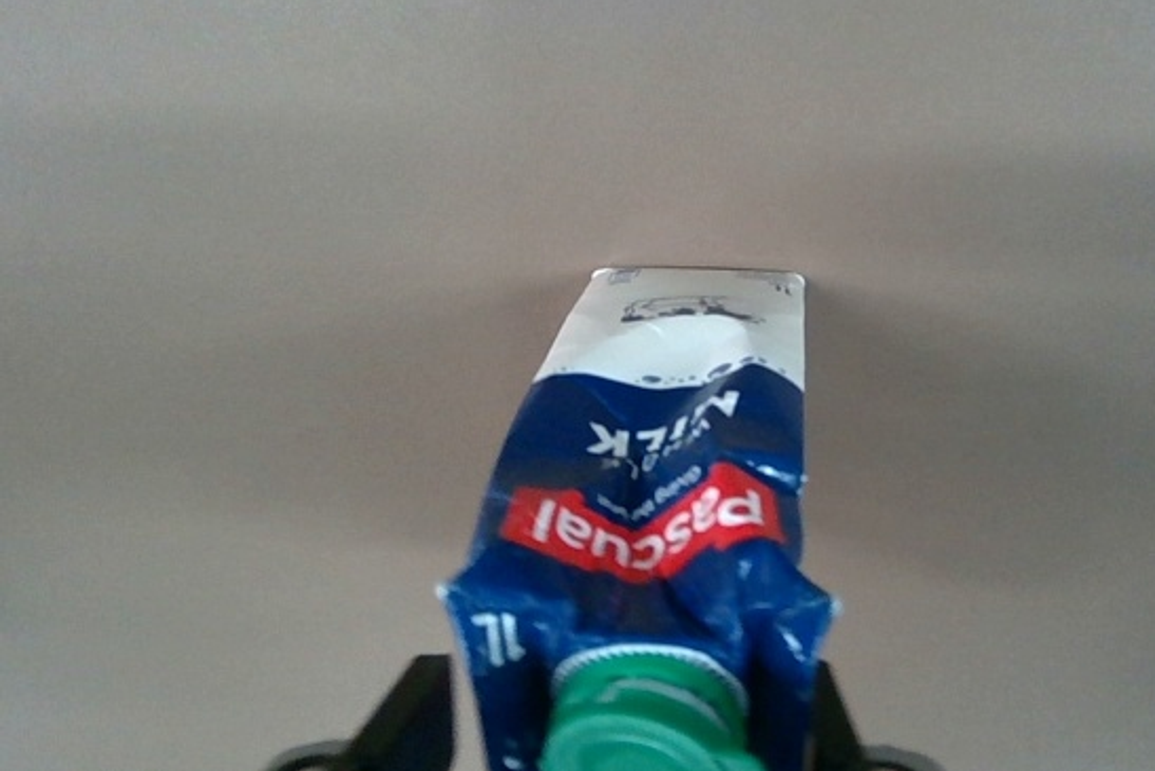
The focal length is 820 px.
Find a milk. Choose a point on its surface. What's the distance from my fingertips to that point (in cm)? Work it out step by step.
Where the fingertips would meet: pixel (627, 698), depth ≈ 16.4 cm
Milk: pixel (657, 501), depth ≈ 15.1 cm
Forward = object depth - fingertip depth = 15.1 - 16.4 = -1.3 cm
Right of the fingertips ≈ 0.6 cm
Down from the fingertips ≈ -4.1 cm
Total distance = sqrt(forward^2 + right^2 + down^2) = sqrt((-1.3)^2 + 0.6^2 + (-4.1)^2) = 4.3 cm
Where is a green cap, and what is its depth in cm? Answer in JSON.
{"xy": [645, 753], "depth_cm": 11.6}
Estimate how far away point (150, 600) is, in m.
0.370
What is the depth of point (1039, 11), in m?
0.245
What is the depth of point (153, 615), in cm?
37.4
